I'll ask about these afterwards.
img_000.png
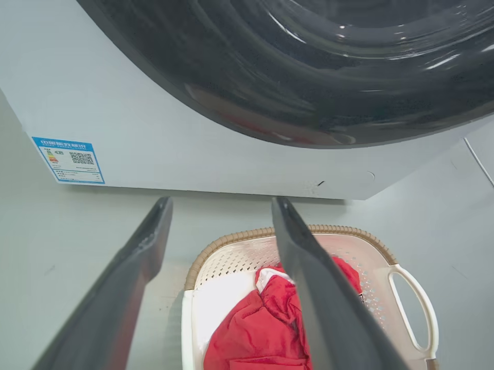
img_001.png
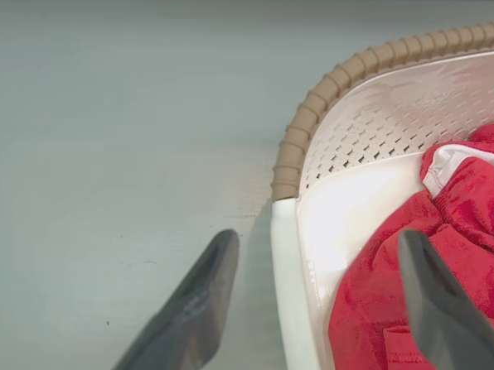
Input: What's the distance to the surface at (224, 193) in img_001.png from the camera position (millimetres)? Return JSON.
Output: {"value_mm": 302}
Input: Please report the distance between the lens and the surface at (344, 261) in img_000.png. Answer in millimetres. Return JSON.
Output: {"value_mm": 398}
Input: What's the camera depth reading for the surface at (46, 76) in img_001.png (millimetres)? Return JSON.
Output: {"value_mm": 318}
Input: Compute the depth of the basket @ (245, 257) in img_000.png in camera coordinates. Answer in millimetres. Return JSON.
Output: {"value_mm": 363}
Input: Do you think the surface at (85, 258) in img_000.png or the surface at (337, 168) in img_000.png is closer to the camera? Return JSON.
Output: {"value": "surface at (85, 258) in img_000.png"}
